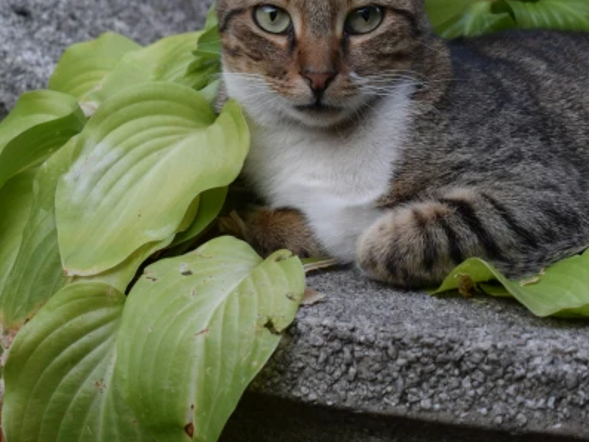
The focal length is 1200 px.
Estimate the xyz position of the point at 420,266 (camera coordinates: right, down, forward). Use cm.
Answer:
(21, 7, 197)

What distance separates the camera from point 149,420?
170 centimetres

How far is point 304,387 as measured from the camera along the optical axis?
1.69 metres

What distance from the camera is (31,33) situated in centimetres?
261

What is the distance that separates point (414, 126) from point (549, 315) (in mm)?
604

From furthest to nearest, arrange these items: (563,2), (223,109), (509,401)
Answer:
(563,2), (223,109), (509,401)

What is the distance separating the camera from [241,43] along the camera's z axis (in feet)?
7.34

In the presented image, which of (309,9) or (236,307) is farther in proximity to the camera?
(309,9)

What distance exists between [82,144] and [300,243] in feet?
1.39

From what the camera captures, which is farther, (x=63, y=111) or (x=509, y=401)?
(x=63, y=111)

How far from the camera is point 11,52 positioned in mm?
2487

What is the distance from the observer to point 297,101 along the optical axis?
2.14 metres

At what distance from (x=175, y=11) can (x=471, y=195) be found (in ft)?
4.10

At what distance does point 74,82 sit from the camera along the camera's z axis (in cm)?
248

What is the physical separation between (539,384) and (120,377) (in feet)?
1.92

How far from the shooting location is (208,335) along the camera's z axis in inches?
67.1

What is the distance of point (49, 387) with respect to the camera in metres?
1.79

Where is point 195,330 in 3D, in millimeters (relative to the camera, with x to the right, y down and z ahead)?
(-141, 155, 1715)

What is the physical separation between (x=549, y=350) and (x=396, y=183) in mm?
657

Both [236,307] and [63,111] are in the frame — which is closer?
[236,307]

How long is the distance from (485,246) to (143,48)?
98 cm

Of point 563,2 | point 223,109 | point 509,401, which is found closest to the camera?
point 509,401

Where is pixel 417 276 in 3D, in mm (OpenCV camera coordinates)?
(202, 91, 1968)
